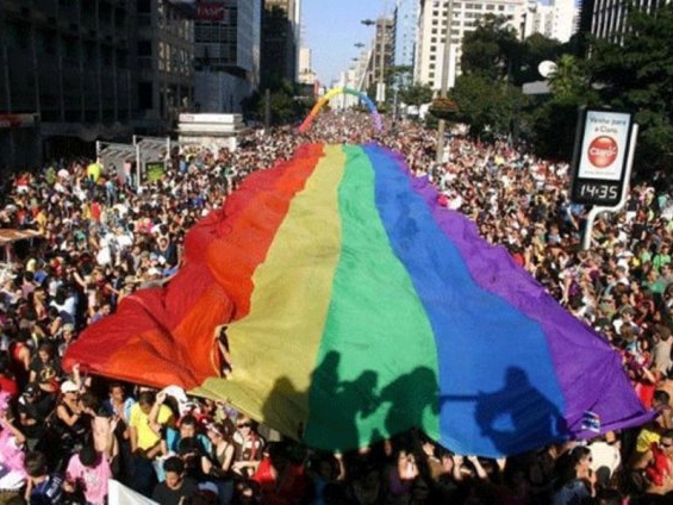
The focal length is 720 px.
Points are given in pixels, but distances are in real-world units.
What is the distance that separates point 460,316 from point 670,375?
9.92ft

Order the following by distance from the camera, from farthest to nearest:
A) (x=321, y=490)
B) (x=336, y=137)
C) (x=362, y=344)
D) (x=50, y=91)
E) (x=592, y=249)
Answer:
1. (x=336, y=137)
2. (x=50, y=91)
3. (x=592, y=249)
4. (x=362, y=344)
5. (x=321, y=490)

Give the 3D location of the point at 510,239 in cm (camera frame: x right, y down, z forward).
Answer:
(370, -27, 1528)

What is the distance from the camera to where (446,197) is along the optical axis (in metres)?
19.3

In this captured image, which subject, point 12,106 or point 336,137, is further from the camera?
point 336,137

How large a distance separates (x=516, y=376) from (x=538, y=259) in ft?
24.5

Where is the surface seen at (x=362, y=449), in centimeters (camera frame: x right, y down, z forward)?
(24, 177, 645)

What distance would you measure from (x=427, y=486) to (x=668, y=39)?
25.5 m

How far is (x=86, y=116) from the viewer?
40857 millimetres

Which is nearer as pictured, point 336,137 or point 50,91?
point 50,91

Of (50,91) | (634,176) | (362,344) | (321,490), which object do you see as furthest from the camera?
(50,91)

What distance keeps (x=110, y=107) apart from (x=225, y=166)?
1802 cm

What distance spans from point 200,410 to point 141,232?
9008mm

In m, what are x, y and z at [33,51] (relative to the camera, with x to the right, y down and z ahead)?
(-13.99, -9.28, 33.36)

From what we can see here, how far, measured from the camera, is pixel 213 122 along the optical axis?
4465 cm

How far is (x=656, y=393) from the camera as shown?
7.41 m

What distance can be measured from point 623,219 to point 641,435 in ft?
38.9

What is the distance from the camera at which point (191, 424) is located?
20.3ft

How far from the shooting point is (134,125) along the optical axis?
161 feet

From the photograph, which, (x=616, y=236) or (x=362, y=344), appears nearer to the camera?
(x=362, y=344)

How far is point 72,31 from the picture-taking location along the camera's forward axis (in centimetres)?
3842

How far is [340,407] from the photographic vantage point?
21.1 ft

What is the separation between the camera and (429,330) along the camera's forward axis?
7.42 metres
